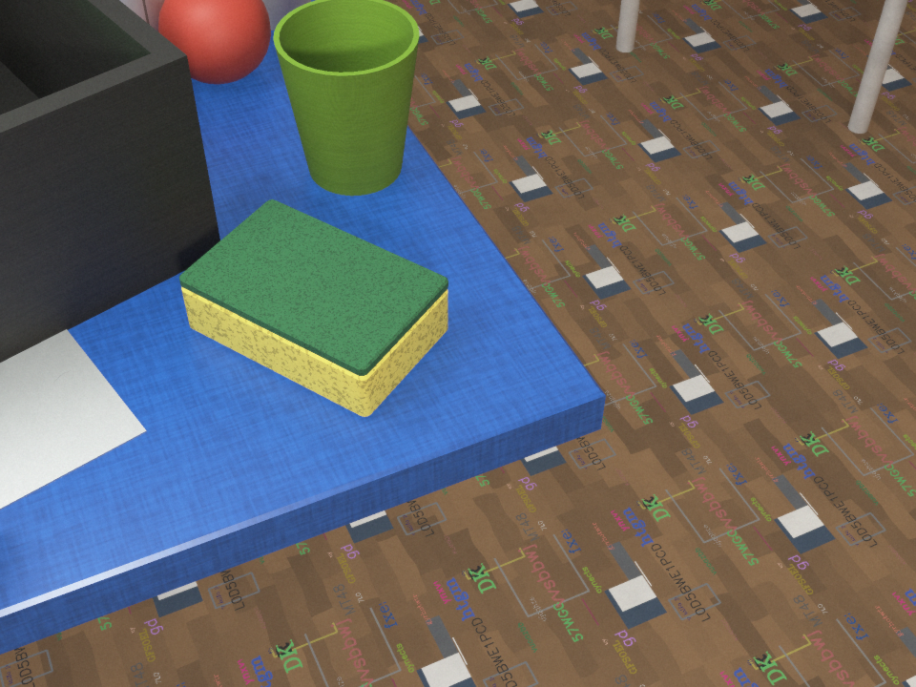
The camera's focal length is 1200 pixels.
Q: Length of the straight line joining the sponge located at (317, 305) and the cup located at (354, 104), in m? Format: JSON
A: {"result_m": 0.12}
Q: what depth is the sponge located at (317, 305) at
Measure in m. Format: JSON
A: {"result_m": 0.56}
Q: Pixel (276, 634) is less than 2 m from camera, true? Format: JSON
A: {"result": true}
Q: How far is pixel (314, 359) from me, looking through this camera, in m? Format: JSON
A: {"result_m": 0.54}
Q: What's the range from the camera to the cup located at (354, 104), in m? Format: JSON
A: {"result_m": 0.61}
